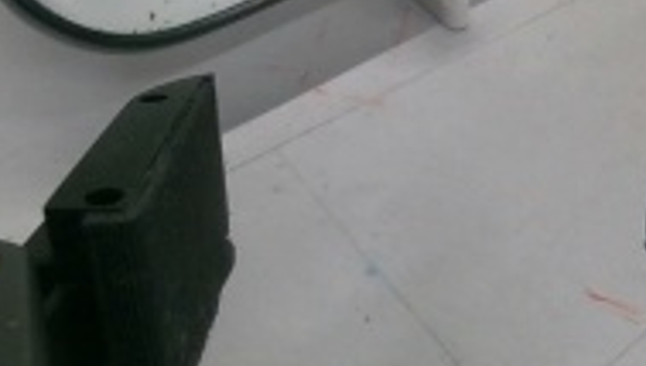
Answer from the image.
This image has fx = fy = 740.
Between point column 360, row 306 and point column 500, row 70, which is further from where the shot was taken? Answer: Point column 500, row 70.
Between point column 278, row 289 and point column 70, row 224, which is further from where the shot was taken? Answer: Point column 278, row 289.
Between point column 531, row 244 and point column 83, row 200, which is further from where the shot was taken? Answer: Point column 531, row 244.
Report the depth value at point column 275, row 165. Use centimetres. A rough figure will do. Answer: 19 centimetres.
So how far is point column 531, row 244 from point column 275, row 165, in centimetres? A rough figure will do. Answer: 7 centimetres.
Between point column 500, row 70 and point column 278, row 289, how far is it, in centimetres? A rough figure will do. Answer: 10 centimetres.
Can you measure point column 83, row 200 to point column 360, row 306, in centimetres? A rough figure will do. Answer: 10 centimetres.
